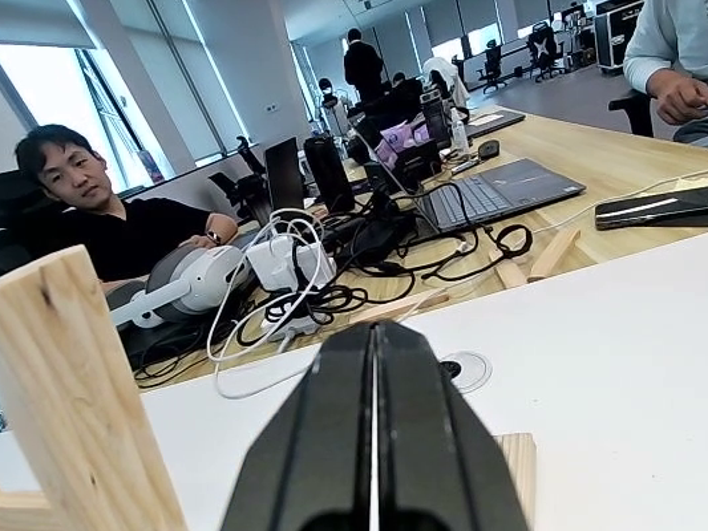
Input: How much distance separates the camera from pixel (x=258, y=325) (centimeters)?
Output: Close to 63.6cm.
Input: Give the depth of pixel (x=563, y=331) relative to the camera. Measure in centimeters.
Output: Maybe 35.9cm.
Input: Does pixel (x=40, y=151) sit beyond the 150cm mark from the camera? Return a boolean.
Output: false
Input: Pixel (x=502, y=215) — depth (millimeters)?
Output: Somewhere near 680mm.
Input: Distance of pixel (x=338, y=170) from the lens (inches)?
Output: 44.9in from the camera.
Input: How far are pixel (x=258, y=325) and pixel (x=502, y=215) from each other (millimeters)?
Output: Somewhere around 443mm.
